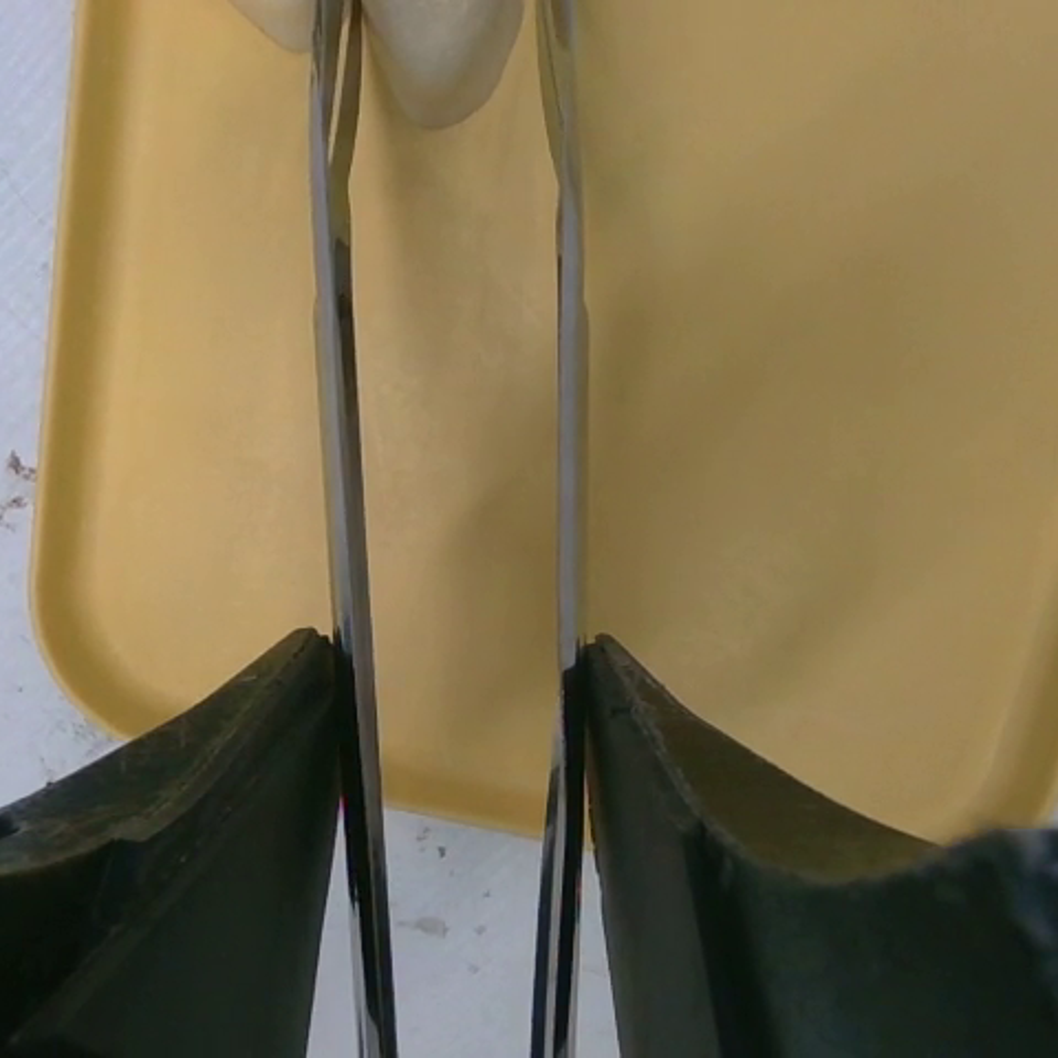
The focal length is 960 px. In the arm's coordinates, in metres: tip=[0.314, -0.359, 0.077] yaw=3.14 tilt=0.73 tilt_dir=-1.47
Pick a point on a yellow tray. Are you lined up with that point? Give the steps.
Yellow tray: at (924, 192)
Spot straight below the gripper: (491, 575)
Offset right in the image: about 0.084 m
Offset up in the image: about 0.078 m
Image right, in the arm's axes = (cos(yaw), sin(yaw)) = (cos(3.14), sin(3.14)) = (-1.000, 0.002)
Image up, in the arm's axes = (-sin(yaw), cos(yaw)) = (-0.002, -1.000)
Move = offset right * image right + offset up * image up = 0.084 * (-1.000, 0.002) + 0.078 * (-0.002, -1.000) = (-0.084, -0.078) m
Goal = tip + move = (0.314, -0.359) + (-0.084, -0.078) = (0.230, -0.437) m
Length of the move = sqrt((-0.084)^2 + (-0.078)^2) = 0.115 m
Lined up (within 0.02 m)? 0.115 >= 0.02, so no
